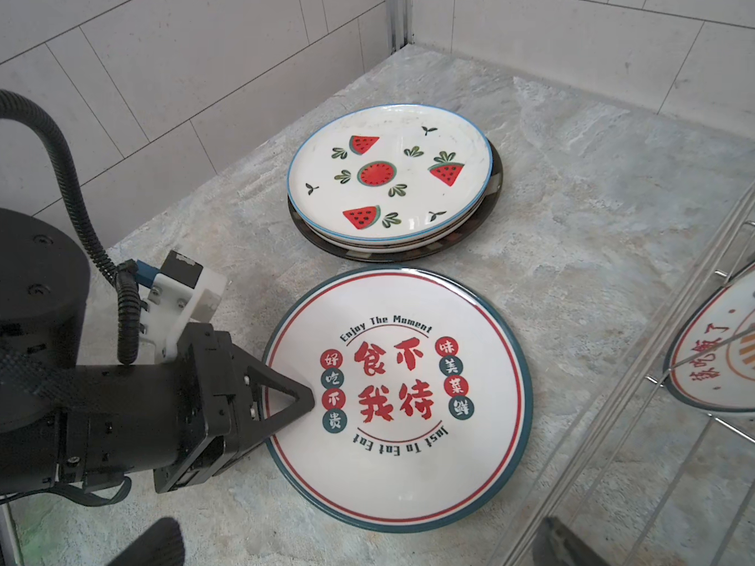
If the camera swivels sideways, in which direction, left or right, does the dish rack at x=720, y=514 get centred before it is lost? right
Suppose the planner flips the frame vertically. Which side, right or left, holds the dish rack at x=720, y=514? right
